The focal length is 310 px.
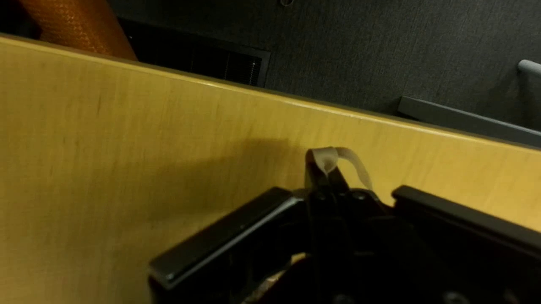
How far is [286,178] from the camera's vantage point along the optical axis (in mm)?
218

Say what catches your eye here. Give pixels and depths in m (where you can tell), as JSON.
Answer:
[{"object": "rubber band", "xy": [326, 155]}, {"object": "tan table", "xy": [106, 127], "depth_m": 0.199}]

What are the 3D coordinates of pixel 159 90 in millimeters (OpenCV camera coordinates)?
(-70, -39, 195)

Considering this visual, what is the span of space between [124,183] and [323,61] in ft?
2.66

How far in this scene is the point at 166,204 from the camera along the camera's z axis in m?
0.22

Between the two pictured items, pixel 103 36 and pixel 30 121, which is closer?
pixel 30 121

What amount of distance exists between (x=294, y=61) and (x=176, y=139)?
30.24 inches

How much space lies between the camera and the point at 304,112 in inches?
8.07

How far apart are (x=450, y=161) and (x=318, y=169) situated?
0.12m

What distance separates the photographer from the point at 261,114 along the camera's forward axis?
20.5cm

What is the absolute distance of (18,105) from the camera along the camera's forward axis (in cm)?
19.1

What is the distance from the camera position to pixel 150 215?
21.9cm

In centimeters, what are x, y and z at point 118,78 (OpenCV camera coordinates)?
(-9.4, -4.6, 19.1)

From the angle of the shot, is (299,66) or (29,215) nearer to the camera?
(29,215)

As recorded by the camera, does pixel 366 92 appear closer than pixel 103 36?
No

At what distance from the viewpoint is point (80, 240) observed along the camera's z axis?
0.724 ft

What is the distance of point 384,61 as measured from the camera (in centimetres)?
93.8

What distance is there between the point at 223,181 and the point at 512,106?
117.6 cm
